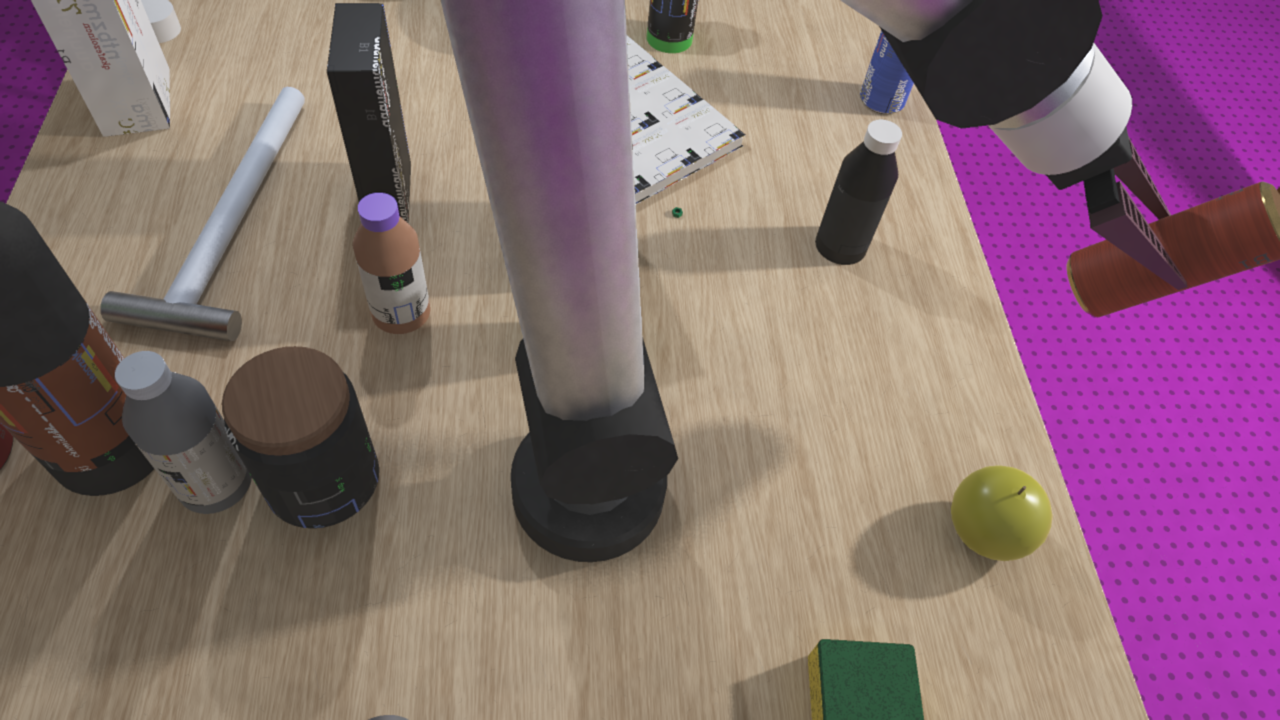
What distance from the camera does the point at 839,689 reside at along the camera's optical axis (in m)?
0.627

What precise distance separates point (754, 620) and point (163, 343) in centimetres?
55.0

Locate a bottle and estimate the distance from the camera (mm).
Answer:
(390, 266), 738 mm

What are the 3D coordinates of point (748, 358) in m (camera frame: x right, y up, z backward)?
(0.098, 0.001, -0.827)

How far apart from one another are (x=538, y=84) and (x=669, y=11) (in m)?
0.731

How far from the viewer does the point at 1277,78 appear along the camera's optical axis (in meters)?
2.413

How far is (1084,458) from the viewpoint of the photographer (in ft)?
5.555

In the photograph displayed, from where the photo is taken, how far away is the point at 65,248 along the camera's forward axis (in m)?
0.838

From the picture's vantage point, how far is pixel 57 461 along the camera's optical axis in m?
0.658

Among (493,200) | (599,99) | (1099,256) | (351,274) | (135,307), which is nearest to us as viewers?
(599,99)

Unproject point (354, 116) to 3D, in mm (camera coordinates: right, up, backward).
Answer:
(-239, 204, -764)

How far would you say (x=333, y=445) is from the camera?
0.624m

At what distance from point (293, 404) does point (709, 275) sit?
0.415 metres

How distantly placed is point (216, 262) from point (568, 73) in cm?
59.4

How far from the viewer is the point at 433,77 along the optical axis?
1.011 meters

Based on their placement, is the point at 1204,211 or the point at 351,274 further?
the point at 351,274

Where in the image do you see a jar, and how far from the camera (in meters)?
(301, 436), 0.604 meters

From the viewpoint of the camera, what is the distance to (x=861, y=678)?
0.633 metres

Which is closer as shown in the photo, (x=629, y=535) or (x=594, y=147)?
(x=594, y=147)
